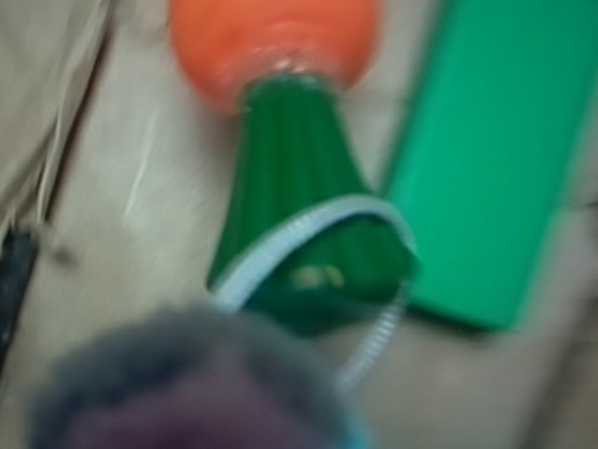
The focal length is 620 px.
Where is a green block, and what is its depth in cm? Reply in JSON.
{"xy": [529, 15], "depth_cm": 10.2}
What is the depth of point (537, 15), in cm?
10.2
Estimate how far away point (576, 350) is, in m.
0.118
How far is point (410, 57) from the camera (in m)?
0.119
